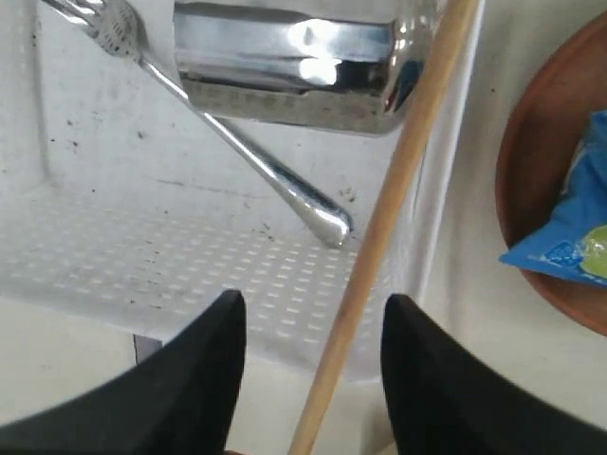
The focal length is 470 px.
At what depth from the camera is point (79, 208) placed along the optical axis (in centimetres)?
25.1

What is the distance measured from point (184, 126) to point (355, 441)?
0.198m

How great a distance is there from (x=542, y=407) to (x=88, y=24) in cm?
23.8

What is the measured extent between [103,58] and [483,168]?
0.618ft

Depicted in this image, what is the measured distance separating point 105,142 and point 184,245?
0.244 feet

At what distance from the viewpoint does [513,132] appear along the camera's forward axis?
19.0cm

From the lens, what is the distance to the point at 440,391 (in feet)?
0.246

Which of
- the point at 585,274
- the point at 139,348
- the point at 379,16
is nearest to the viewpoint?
the point at 379,16

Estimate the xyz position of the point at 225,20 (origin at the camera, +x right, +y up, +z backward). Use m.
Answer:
(-0.025, 0.061, -0.153)

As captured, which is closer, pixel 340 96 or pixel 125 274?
pixel 340 96

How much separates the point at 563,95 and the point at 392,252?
9.2cm

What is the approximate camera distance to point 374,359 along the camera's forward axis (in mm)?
153

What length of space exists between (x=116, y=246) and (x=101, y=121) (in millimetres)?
71

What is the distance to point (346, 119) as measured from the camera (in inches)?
6.37

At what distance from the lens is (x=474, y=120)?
0.203 meters

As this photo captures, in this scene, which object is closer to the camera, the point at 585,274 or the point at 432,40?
the point at 432,40

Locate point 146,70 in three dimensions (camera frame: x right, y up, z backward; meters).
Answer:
(-0.075, 0.067, -0.227)

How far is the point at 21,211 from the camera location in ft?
0.781

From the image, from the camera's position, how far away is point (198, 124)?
0.760ft

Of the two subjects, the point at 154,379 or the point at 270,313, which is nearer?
the point at 154,379

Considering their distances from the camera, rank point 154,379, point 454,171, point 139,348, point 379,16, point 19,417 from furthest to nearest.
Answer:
point 19,417 > point 139,348 > point 454,171 > point 379,16 > point 154,379

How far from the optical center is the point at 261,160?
0.746 feet

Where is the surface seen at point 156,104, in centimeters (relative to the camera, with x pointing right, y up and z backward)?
(-7.3, 5.2, -23.4)
